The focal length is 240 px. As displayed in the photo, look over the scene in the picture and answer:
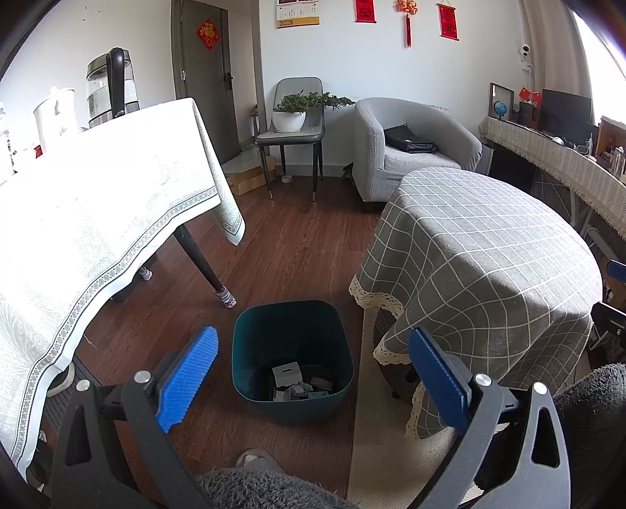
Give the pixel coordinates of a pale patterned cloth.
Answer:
(98, 204)

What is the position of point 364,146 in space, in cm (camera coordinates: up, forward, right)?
(57.2, 110.4, 26.8)

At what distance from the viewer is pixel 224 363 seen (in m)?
0.685

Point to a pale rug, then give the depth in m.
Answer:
(391, 450), 0.451 m

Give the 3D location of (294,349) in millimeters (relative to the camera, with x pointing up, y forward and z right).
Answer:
(-251, 635, -46)

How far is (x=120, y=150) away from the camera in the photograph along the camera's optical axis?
0.287 m

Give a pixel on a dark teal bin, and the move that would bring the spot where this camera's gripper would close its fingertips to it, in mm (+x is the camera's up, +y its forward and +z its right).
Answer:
(292, 352), offset (-230, 514, -52)

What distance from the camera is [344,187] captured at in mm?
1689

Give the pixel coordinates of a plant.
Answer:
[294, 114]

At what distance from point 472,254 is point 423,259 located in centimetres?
7.6

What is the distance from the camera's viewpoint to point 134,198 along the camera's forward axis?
13.64 inches

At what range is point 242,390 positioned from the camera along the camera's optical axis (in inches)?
15.81

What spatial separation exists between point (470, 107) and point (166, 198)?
6.576 feet

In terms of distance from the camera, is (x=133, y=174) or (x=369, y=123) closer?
(x=133, y=174)

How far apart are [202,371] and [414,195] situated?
0.395m

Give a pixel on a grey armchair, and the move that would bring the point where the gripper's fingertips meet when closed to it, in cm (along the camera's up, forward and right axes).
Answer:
(417,160), offset (55.3, 97.2, 56.1)

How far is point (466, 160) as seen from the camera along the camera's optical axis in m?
1.052

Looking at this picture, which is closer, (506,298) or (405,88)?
(506,298)

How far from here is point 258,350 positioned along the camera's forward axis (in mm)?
576

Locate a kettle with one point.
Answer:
(112,88)

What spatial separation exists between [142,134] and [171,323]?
0.723 metres

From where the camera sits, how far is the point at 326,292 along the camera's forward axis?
0.917m

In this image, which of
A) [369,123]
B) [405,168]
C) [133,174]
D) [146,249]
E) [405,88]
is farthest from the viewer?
[405,88]
